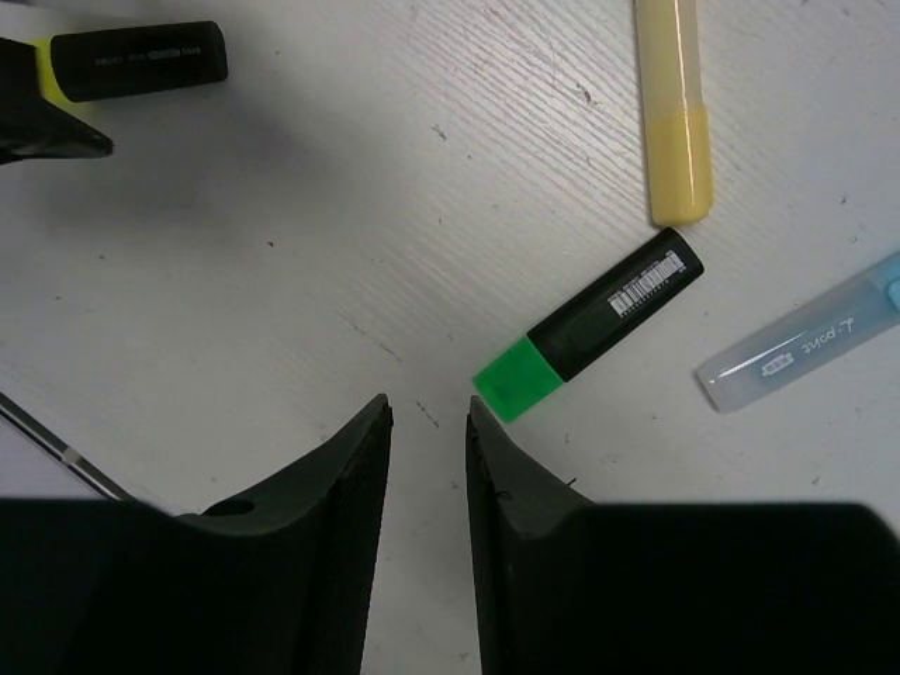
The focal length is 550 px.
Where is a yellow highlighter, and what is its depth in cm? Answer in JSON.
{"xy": [677, 120], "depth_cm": 20.5}
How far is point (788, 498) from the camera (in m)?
0.243
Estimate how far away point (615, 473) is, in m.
0.252
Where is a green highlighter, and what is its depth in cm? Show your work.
Pixel: (633, 291)
Endpoints: (569, 301), (608, 351)
Apparent size = √((608 − 569)² + (351 − 301)²) = 63 px
True size ≈ 2.6 cm
Depth = focal length × true size / apparent size = 550 × 2.6 / 63 = 22.7 cm
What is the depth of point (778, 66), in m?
0.210
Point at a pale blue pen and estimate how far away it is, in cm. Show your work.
Pixel: (858, 310)
Endpoints: (796, 311), (824, 361)
Apparent size = √((824 − 796)² + (361 − 311)²) = 57 px
True size ≈ 2.3 cm
Depth = focal length × true size / apparent size = 550 × 2.3 / 57 = 22.2 cm
